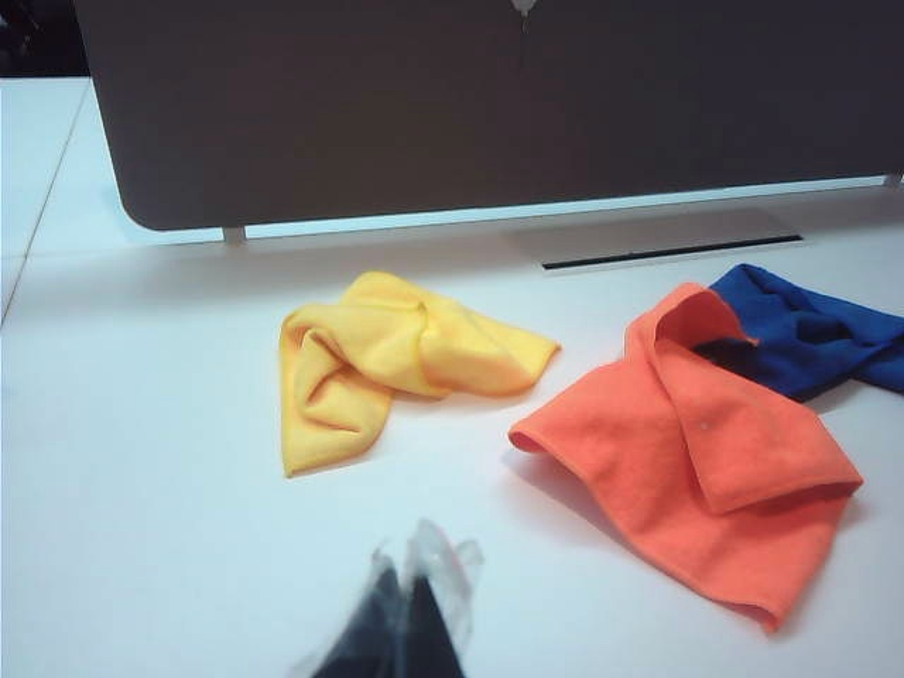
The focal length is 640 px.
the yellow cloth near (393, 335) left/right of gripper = left
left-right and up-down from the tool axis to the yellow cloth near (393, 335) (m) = left: 0.052, down: 0.169
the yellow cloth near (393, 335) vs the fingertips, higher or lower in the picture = higher
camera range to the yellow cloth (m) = 0.521
